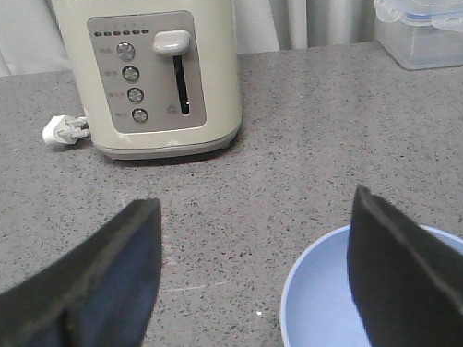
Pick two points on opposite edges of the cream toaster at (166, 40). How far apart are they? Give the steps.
Real size: about 14.1 cm
Endpoints: (66, 50), (233, 35)
Size in the image = sqrt((233 - 66)^2 + (50 - 35)^2) = 168 px
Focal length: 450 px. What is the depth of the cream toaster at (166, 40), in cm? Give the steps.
Depth = focal length * real size / size in the image = 450 * 14.1 / 168 = 37.8 cm
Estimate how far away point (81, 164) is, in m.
0.453
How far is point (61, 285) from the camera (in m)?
0.073
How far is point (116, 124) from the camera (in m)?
0.408
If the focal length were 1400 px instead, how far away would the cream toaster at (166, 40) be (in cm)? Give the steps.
Depth = focal length * real size / size in the image = 1400 * 14.1 / 168 = 117.5 cm
